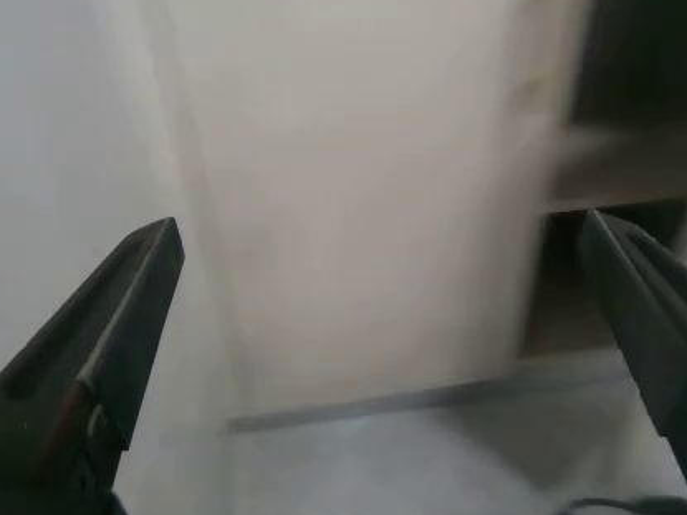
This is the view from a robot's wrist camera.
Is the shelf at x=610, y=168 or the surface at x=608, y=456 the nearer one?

the shelf at x=610, y=168

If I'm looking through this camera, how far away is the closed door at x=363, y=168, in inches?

roughly 22.6 inches

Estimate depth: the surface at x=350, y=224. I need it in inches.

roughly 24.7 inches

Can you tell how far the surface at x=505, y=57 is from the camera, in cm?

roughly 50.9 centimeters

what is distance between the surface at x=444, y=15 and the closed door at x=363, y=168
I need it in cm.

roughly 17.0 centimeters

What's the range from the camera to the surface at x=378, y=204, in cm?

roughly 61.8 centimeters

